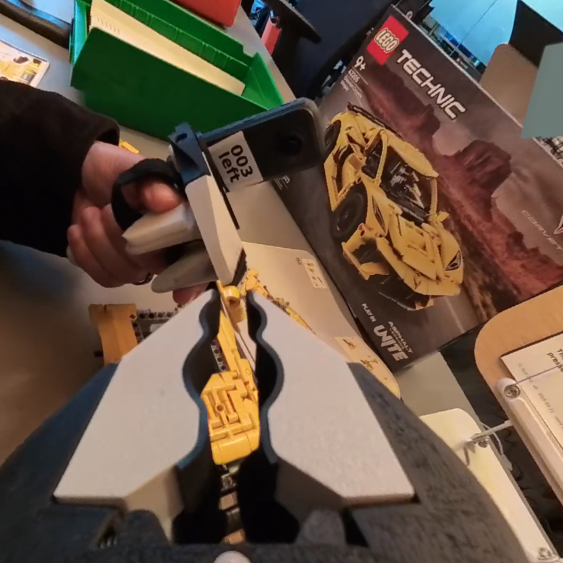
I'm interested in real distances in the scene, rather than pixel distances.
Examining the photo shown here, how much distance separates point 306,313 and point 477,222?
0.692 feet

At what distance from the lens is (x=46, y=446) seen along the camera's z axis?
0.206 ft

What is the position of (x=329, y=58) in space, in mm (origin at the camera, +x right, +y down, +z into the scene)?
(131, -659, 1211)

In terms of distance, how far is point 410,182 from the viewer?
0.481 meters

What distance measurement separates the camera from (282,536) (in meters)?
0.275

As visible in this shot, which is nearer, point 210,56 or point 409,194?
point 409,194

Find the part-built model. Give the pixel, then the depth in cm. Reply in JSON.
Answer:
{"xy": [229, 411], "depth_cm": 23.7}

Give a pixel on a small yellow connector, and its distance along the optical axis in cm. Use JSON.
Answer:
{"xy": [230, 292], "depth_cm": 15.1}

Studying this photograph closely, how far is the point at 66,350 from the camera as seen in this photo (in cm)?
26.3

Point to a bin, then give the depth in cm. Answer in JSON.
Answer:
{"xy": [163, 74], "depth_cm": 46.2}

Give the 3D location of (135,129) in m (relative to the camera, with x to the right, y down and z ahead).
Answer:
(-0.210, -0.209, 0.511)

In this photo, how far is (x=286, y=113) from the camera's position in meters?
0.262

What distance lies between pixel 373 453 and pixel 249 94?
711mm

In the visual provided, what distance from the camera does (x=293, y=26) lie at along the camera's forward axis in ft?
3.439

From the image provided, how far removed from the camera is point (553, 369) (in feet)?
1.139

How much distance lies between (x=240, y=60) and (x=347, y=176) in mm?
323

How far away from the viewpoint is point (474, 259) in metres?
0.430

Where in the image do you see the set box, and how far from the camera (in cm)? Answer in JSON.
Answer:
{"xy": [455, 202], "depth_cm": 44.7}

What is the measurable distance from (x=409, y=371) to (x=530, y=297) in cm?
18.2
